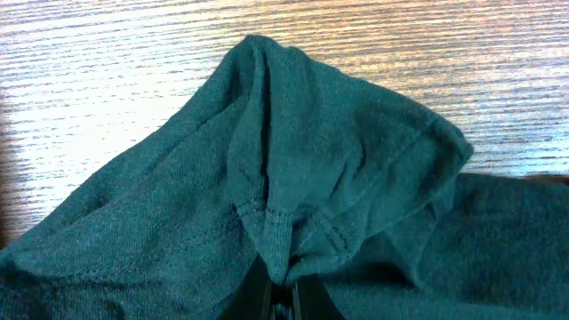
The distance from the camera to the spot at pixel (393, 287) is 10 centimetres.
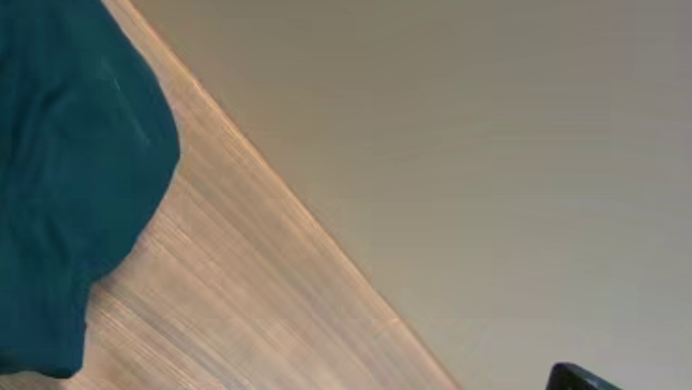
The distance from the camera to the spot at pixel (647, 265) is 61 centimetres.
